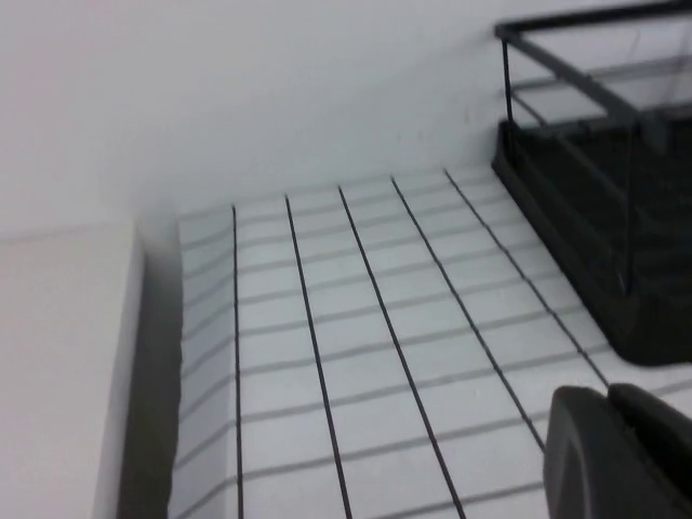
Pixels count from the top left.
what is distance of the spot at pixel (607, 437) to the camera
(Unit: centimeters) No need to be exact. ~9 centimetres
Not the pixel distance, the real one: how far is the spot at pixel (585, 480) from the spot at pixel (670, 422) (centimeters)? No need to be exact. ~2 centimetres
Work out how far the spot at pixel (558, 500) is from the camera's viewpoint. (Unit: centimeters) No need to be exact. ~11 centimetres
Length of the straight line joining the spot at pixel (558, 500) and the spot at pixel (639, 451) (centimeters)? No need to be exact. ~2 centimetres
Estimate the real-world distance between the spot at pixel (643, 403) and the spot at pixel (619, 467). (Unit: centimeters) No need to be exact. ~2 centimetres
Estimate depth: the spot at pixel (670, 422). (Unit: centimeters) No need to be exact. ~10 centimetres
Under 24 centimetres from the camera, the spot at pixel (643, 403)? yes
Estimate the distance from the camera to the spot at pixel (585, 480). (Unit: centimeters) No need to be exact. ~8 centimetres
